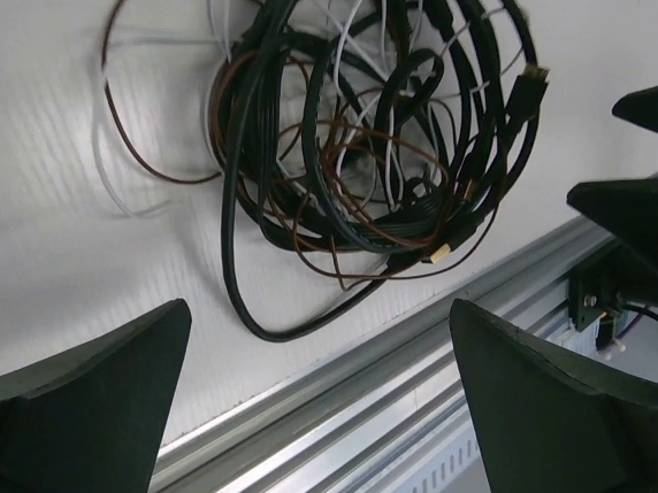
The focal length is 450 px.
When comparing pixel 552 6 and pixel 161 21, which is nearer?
pixel 161 21

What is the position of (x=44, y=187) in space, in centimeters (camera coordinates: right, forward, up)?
(-10.6, 16.1, 2.2)

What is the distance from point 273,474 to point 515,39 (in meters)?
0.332

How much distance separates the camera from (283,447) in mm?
254

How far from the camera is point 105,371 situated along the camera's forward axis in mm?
91

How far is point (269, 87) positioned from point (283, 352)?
13.6 cm

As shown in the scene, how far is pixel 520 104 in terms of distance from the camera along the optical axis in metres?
0.241

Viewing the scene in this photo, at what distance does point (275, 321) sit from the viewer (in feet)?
0.775

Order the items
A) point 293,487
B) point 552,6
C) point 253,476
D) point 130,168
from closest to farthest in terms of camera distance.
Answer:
point 130,168 < point 253,476 < point 293,487 < point 552,6

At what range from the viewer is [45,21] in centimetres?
15.4

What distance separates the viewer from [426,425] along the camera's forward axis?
0.339m

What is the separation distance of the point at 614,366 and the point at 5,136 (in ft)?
2.170

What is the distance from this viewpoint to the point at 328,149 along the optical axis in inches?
8.38

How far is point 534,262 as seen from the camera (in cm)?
40.9

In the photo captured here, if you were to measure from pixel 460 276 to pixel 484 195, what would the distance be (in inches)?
3.73

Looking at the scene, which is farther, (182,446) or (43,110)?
(182,446)

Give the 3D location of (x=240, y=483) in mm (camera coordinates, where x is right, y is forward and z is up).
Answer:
(-49, 239, -130)
